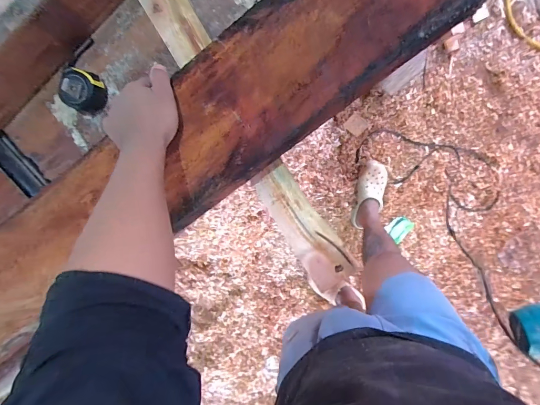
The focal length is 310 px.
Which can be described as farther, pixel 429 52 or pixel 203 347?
pixel 203 347

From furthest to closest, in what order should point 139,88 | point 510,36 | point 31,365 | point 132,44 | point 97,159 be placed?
point 510,36 → point 132,44 → point 97,159 → point 139,88 → point 31,365

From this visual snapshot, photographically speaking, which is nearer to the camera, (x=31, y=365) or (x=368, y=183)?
(x=31, y=365)

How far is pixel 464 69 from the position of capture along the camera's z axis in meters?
1.101

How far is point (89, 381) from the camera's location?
7.46 inches

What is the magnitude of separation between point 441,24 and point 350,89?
0.429 ft

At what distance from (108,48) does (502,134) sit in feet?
4.235

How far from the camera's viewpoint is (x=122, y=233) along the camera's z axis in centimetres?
30.1

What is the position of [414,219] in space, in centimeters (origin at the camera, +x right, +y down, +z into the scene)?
(57.8, 6.7, 117.6)

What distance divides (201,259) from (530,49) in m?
1.459

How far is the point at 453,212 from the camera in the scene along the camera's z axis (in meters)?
1.158

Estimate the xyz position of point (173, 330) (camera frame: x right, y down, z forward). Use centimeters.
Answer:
(-7.7, 10.4, 25.9)

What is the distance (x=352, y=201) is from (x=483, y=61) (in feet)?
2.362

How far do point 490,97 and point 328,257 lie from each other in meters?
1.076

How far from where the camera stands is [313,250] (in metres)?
0.503

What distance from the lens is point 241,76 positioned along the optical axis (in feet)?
1.374

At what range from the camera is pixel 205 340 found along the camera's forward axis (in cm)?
136.3

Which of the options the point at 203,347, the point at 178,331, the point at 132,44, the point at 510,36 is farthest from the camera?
the point at 203,347

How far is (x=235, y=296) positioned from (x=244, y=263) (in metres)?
0.153

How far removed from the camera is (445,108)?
1.123 m

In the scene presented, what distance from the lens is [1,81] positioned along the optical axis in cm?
58.7

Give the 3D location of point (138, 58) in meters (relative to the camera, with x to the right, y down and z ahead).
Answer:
(-0.228, -0.253, 0.566)

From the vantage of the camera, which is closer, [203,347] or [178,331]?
[178,331]
